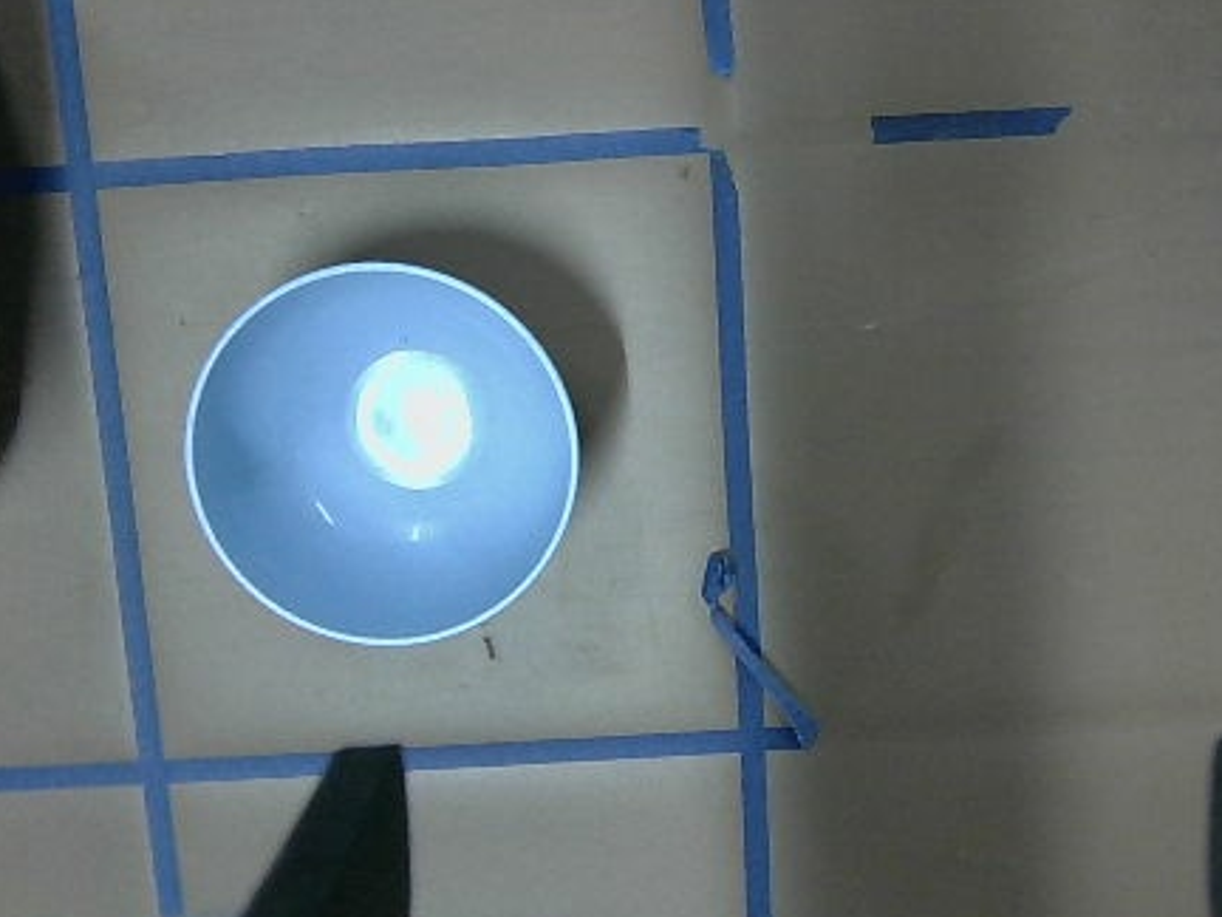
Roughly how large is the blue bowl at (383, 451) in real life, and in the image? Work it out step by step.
True size: about 13.6 cm
Edge pixels: (188, 454), (578, 454)
Apparent size = 578 - 188 = 390 px
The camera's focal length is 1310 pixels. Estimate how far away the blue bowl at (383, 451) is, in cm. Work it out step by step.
Distance from the camera = focal length * true size / apparent size = 1310 * 13.6 / 390 = 45.7 cm
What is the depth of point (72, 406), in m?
0.50
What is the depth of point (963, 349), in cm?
50.1
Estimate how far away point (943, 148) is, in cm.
48.9
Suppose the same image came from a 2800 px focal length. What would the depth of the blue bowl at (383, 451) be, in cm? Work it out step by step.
Distance from the camera = focal length * true size / apparent size = 2800 * 13.6 / 390 = 97.6 cm
